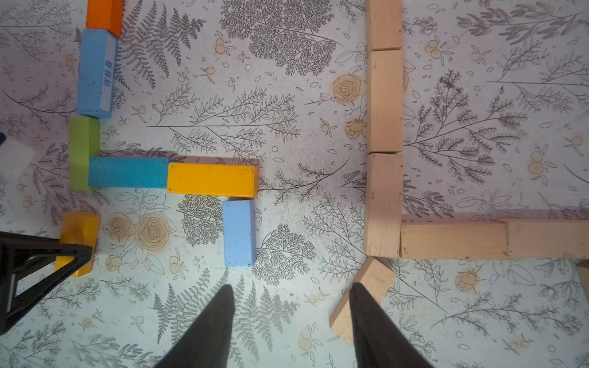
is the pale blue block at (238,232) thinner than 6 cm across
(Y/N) Y.
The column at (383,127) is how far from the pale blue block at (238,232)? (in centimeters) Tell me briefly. Around 16.8 cm.
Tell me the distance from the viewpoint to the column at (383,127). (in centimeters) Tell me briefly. Close to 19.4 cm.
